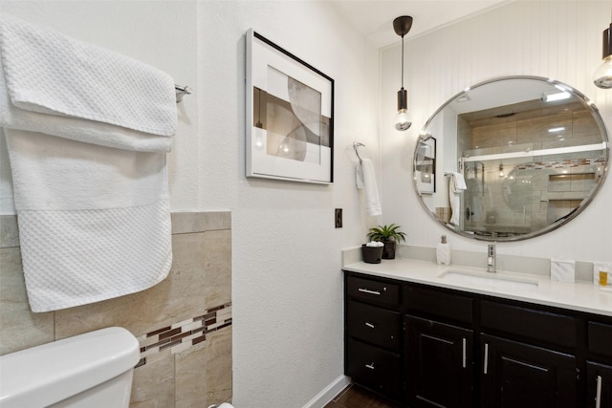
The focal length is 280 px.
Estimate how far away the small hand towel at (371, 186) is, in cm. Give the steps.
Edge pixels: (366, 158), (375, 216)
True size ≈ 39.6 cm
Size in the image = √((375 − 366)² + (216 − 158)²) = 59 px
Depth = focal length × true size / size in the image = 280 × 39.6 / 59 = 187.9 cm
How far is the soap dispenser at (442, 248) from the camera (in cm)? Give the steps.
Edge pixels: (443, 234), (443, 265)
True size ≈ 21.0 cm
Size in the image = 265 − 234 = 31 px
Depth = focal length × true size / size in the image = 280 × 21.0 / 31 = 189.7 cm
